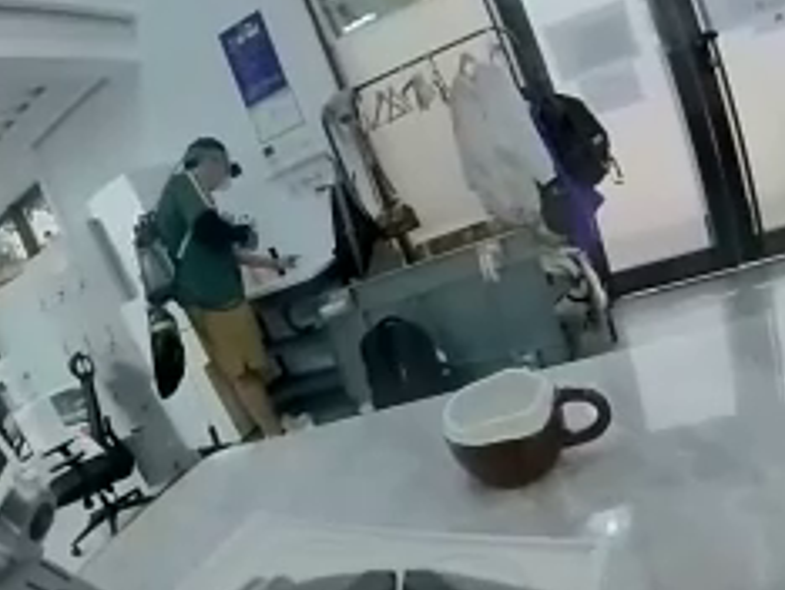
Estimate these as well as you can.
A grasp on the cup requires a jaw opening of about 0.12 m.
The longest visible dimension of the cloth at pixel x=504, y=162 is 0.77 m.
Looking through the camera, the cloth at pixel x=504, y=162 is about 2.22 m away.
